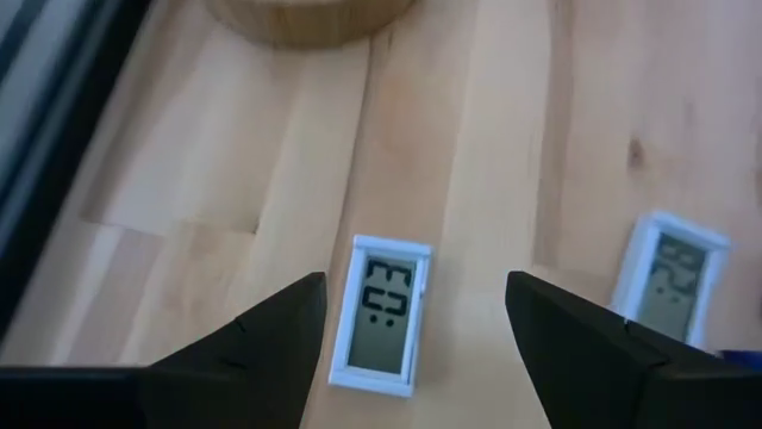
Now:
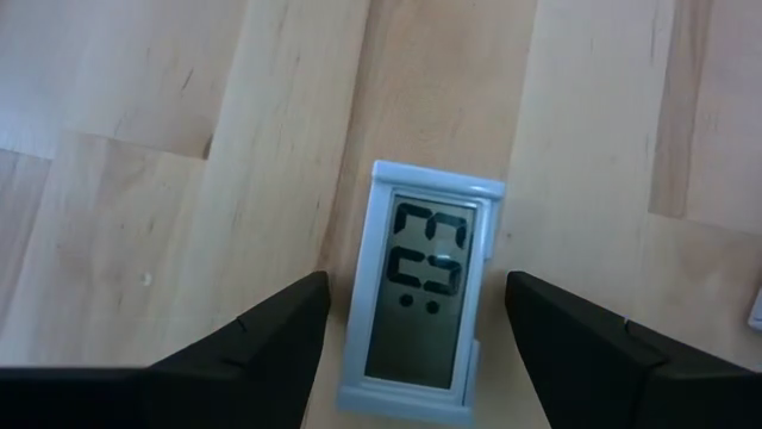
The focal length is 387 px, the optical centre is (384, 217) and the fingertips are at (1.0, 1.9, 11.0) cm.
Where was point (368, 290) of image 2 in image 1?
[350, 312]
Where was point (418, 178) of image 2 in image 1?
[381, 244]
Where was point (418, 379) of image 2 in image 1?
[380, 367]
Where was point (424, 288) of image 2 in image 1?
[385, 311]
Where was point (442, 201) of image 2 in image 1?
[395, 258]
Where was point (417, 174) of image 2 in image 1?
[380, 242]
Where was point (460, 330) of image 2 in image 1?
[406, 337]
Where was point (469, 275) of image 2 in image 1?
[412, 303]
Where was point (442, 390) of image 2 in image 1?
[395, 374]
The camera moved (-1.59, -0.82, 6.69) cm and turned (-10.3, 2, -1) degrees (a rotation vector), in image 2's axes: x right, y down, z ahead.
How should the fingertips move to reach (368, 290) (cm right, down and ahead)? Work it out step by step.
Match in image 1: (350, 312)
Lens distortion: small
With the camera's turn undone = (350, 312) rotated by (10.3, -2, 1) degrees = (336, 240)
Disparity in y = 240 − 290 = -50 px
Pixels from centre = 240 − 217 = 23 px
Depth = (focal length × move down − pixels from centre × move ahead) / disparity = (387 × (-0.82) − 23 × 6.69) / (-50) = (-317.34 − 153.87) / (-50) = -471.21 / (-50) = 9.4 cm
Right of the camera = (x − centre x) × depth / focal length = (368 − 384) × 9.4 / 387 = -0.4 cm
Down from the camera = (y − centre y) × depth / focal length = (290 − 217) × 9.4 / 387 = 1.8 cm
From the fingertips = (right, down, depth) − fingertips = (-0.4, 1.8, 9.4) − (1.0, 1.9, 11.0) = (-1.4, -0.1, -1.6) cm
Between the fingers? yes
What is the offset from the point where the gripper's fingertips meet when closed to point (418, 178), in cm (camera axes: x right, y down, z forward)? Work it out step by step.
Match in image 1: (381, 244)
Lens distortion: small
With the camera's turn undone = (381, 244) rotated by (10.3, -2, 1) degrees = (368, 174)
Disparity in x = 368 − 418 = -50 px
Pixels from centre = 368 − 384 = -16 px
Depth = (focal length × move right − pixels from centre × move ahead) / disparity = (387 × (-1.59) − (-16) × 6.69) / (-50) = (-615.33 − (-107.04)) / (-50) = -508.29 / (-50) = 10.2 cm
Right of the camera = (x − centre x) × depth / focal length = (418 − 384) × 10.2 / 387 = 0.9 cm
Down from the camera = (y − centre y) × depth / focal length = (178 − 217) × 10.2 / 387 = -1.0 cm
From the fingertips = (right, down, depth) − fingertips = (0.9, -1.0, 10.2) − (1.0, 1.9, 11.0) = (-0.1, -2.9, -0.8) cm
Between the fingers? no
